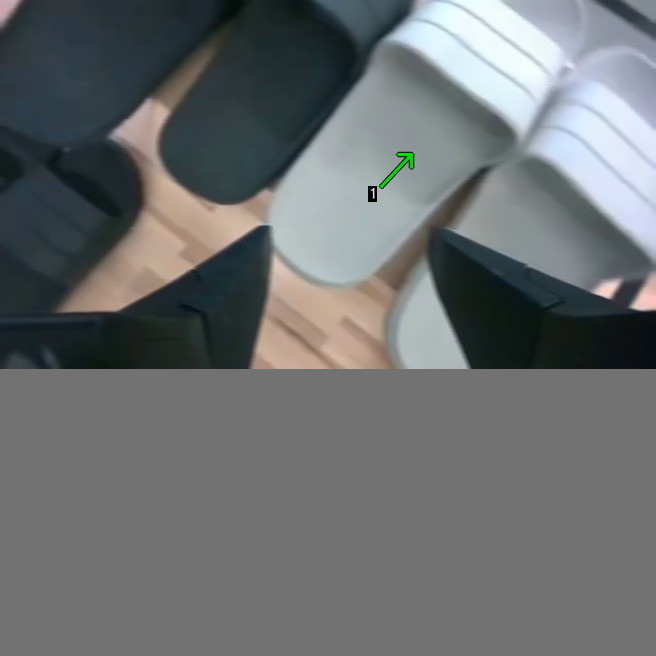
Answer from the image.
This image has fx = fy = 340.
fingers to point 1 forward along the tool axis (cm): 11
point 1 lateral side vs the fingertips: right
